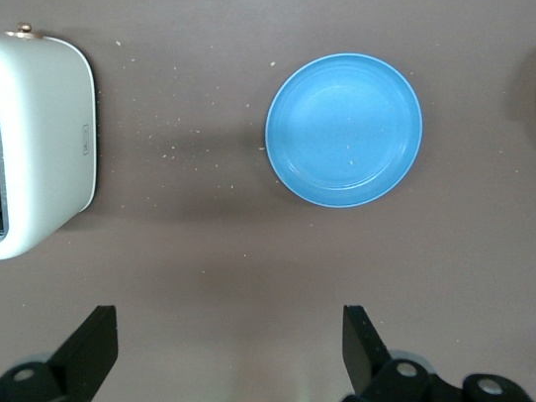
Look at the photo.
Q1. Is the blue plate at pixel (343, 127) to the gripper's left or to its right? Reply in plain English.
A1. To bring the tool in line with the blue plate, nudge it right.

Q2. Is the toaster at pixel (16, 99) to the gripper's left or to its right? Reply in plain English.
A2. To bring the tool in line with the toaster, nudge it left.

Q3. What is the depth gap between the gripper fingertips and the toaster, along the approach direction only? Reply in plain English.
A3. The fingertips would draw even with the toaster after a forward move of 0.190 m.

Q4. What is the forward (approach-axis) distance from the jaw tips to the blue plate? Reply in plain English.
A4. The remaining forward travel before the fingers are even with the blue plate is 0.348 m.

Q5. How big a vertical shift, in the end effector's frame, aims the gripper at the blue plate? Reply in plain English.
A5. In the eye-in-hand camera, the up/down gap between the gripper's aim and the blue plate is 0.086 m up.

